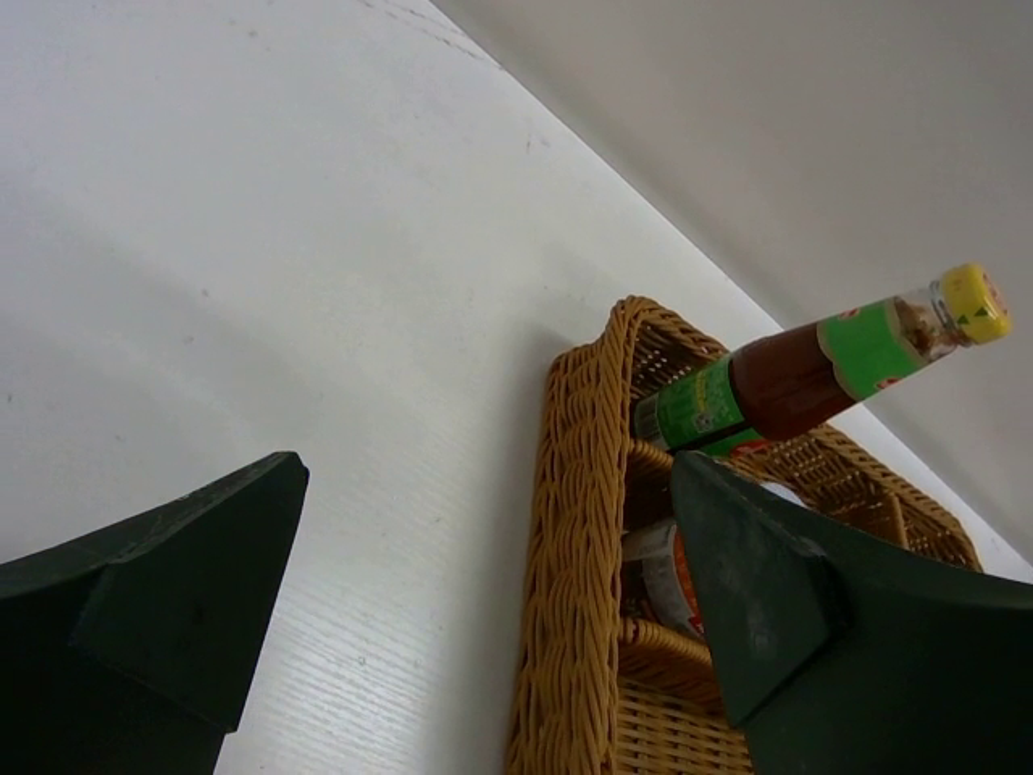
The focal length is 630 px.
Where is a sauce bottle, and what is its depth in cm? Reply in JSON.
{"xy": [791, 380], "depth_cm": 29.1}
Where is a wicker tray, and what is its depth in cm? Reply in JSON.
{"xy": [657, 711], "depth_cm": 30.4}
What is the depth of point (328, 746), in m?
0.220
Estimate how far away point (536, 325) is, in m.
0.386
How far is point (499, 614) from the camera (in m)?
0.284
